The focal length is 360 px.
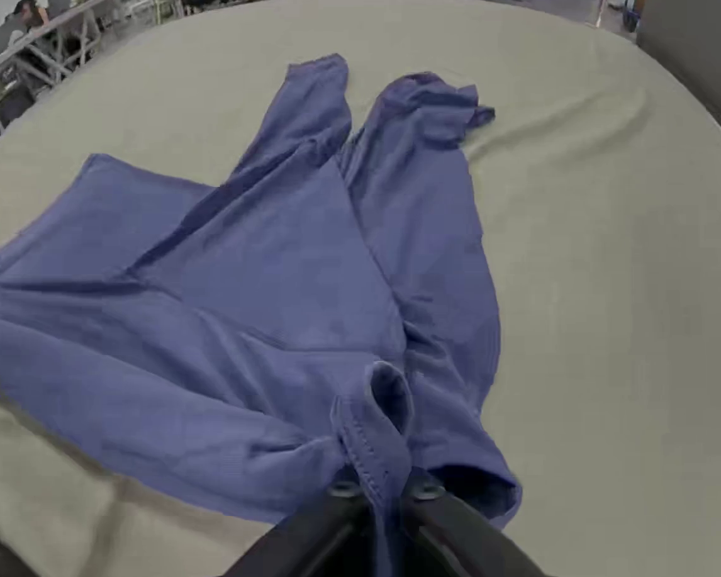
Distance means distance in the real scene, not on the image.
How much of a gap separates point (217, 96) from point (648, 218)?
1.885ft

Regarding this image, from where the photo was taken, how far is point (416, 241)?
0.897 feet

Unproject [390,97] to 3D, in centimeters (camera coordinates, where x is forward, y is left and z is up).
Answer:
(37.8, -3.2, 22.1)

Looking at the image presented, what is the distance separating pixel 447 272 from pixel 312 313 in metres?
0.114

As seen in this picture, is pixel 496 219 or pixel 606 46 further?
pixel 606 46

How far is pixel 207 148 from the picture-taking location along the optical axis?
37.7cm

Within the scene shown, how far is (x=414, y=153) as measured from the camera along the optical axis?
335mm

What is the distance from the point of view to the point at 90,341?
0.186 metres

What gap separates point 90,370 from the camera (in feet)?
0.551

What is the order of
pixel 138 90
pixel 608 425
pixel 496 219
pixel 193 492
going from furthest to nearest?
pixel 138 90
pixel 496 219
pixel 608 425
pixel 193 492

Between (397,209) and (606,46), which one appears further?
(606,46)

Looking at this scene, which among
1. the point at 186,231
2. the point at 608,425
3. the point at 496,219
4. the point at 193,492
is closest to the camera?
the point at 193,492

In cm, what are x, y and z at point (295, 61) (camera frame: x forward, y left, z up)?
(51.8, 11.2, 37.7)

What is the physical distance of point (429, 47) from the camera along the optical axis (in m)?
0.534

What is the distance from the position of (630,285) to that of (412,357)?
19.3 centimetres

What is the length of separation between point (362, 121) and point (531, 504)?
38.5 centimetres

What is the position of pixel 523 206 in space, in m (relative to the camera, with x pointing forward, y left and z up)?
(0.289, -0.142, 0.074)

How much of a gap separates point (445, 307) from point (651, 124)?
1.643 ft

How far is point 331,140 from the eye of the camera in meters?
0.346

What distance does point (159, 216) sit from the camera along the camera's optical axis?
0.304 metres

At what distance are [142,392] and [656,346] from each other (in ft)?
1.111

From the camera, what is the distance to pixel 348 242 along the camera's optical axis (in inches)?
8.39
